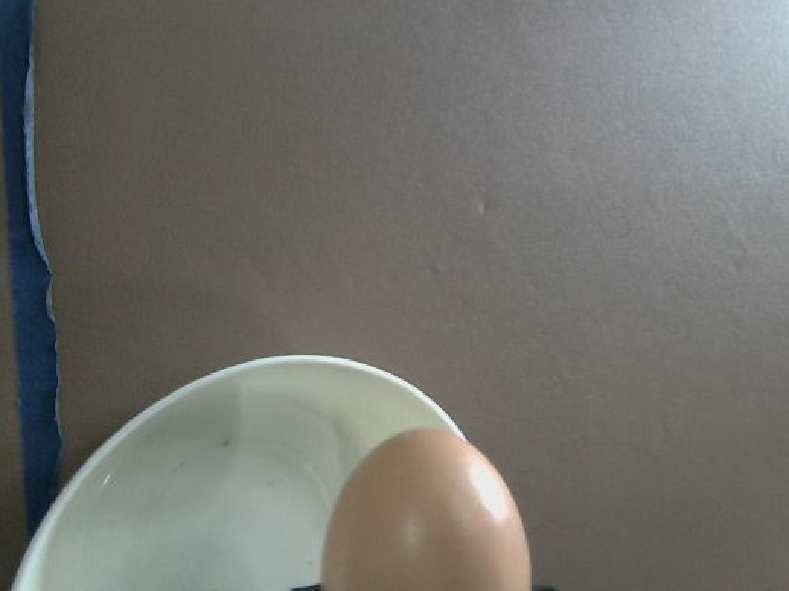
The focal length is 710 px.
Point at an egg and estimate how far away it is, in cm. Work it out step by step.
Pixel: (425, 517)
Endpoints: (332, 517), (521, 517)
Size in the image = 521 - 332 = 189 px
Actual size ~ 4.1 cm
Depth = focal length * actual size / size in the image = 710 * 4.1 / 189 = 15.4 cm
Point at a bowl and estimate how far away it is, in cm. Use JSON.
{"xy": [174, 486], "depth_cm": 19.4}
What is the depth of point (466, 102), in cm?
24.0
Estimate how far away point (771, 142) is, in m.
0.31
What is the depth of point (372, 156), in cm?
22.5
